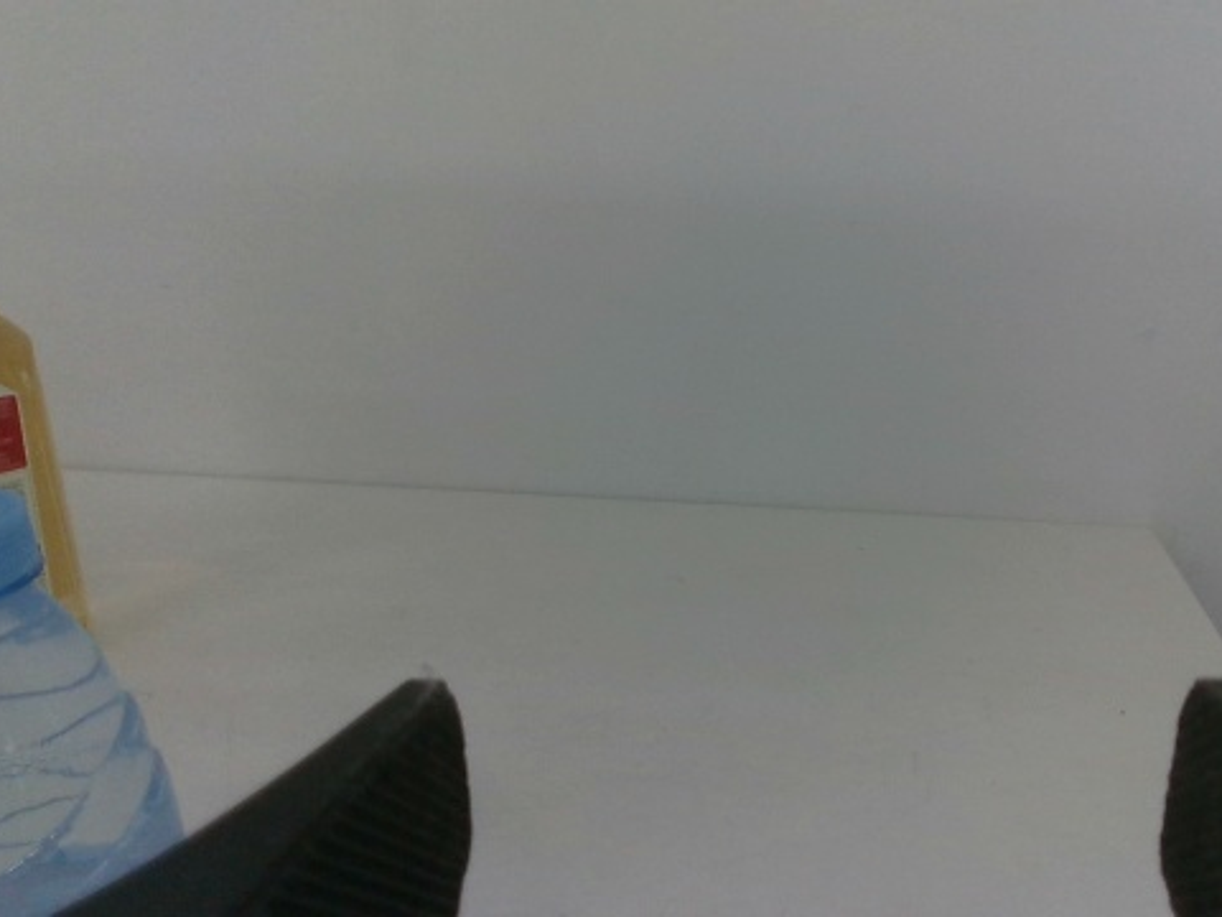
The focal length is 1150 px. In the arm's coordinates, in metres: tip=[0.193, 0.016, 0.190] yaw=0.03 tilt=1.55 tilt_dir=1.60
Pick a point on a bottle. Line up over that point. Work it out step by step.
Bottle: at (59, 798)
Spot straight below the gripper: below the picture
Gap right in the picture ≈ -0.142 m
Gap up in the picture ≈ 0.092 m
Picture right, in the arm's axes = (cos(yaw), sin(yaw)) = (cos(0.03), sin(0.03)) = (1.000, 0.030)
Picture up, in the arm's axes = (-sin(yaw), cos(yaw)) = (-0.030, 1.000)
Move = gap right × picture right + gap up × picture up = -0.142 × (1.000, 0.030) + 0.092 × (-0.030, 1.000) = (-0.145, 0.088) m
Target = tip + move = (0.193, 0.016) + (-0.145, 0.088) = (0.048, 0.104) m
Length of the move = √((-0.145)² + 0.088²) = 0.170 m
Lined up before the move (within 0.02 m)? 0.170 ≥ 0.02, so no
